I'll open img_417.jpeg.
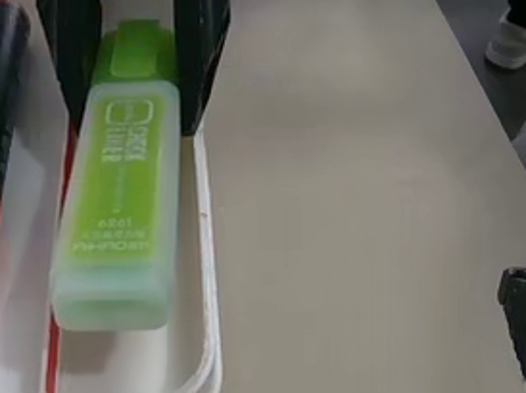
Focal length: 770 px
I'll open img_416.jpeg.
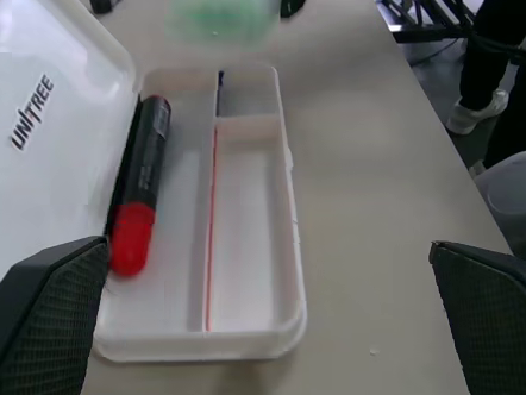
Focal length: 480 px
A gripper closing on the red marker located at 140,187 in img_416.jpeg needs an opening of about 1.5 centimetres.
